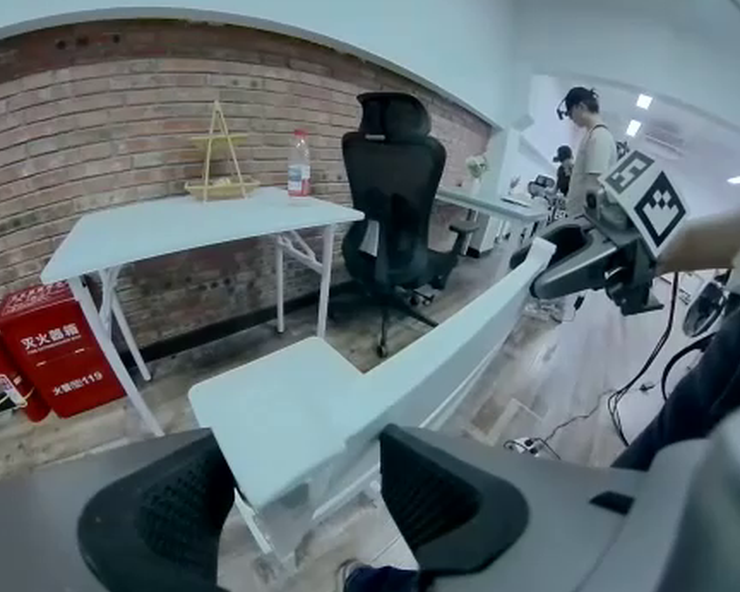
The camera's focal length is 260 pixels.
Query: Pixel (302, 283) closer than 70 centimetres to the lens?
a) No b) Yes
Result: a)
